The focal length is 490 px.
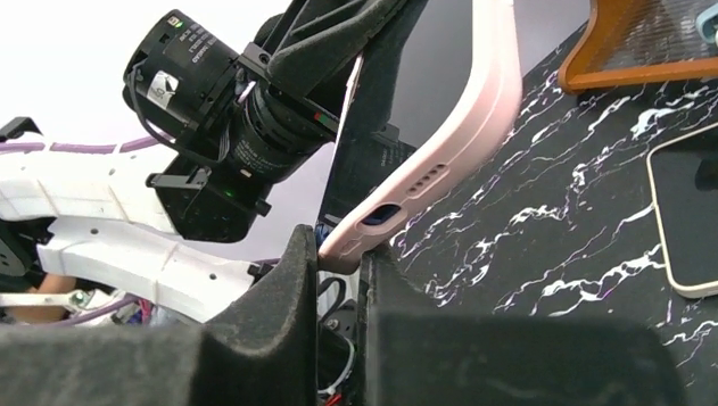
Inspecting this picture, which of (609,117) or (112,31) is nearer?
(609,117)

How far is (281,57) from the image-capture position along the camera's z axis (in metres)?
0.20

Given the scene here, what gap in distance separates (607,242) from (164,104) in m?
0.35

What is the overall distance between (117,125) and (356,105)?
0.65m

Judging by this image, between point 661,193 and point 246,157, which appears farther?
point 661,193

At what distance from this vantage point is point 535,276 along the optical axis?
440mm

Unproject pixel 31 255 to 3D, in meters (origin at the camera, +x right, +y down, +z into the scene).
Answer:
(-0.300, 0.048, 0.458)

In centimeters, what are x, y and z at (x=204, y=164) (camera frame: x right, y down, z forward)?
(-10.2, -2.6, 32.7)

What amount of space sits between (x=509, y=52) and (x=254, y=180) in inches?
10.34

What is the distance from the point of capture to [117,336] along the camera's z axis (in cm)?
3.3

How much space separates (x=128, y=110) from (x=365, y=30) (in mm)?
615

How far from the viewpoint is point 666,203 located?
384 millimetres

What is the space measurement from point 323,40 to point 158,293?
359 mm

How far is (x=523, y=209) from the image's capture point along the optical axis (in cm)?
50.9

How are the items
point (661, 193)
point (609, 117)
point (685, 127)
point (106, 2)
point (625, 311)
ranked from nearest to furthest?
point (625, 311)
point (661, 193)
point (685, 127)
point (609, 117)
point (106, 2)

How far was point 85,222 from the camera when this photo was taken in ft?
1.51

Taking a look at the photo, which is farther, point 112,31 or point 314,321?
point 112,31

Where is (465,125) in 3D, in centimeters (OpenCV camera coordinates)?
(1.9, -1.3, 8.5)

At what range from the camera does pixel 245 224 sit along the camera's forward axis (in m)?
0.35

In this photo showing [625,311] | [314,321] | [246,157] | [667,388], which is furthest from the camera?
[625,311]

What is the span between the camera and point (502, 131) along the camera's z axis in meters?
0.09

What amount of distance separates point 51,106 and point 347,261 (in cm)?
72.2

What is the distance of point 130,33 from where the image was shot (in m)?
0.65
